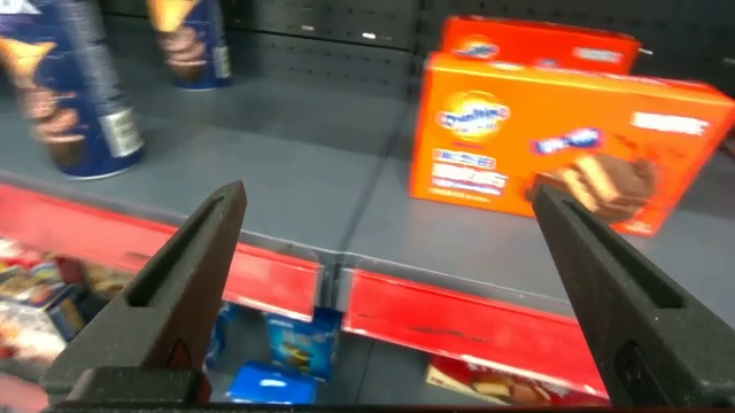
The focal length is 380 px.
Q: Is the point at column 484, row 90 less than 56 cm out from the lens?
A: yes
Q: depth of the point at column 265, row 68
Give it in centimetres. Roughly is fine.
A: Depth: 48 cm.
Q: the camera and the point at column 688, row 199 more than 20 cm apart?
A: yes
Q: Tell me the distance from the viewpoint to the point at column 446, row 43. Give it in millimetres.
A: 378 mm from the camera.
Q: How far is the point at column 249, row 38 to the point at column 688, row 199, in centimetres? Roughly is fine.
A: My estimate is 49 cm.
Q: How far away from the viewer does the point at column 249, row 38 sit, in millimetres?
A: About 466 mm from the camera.
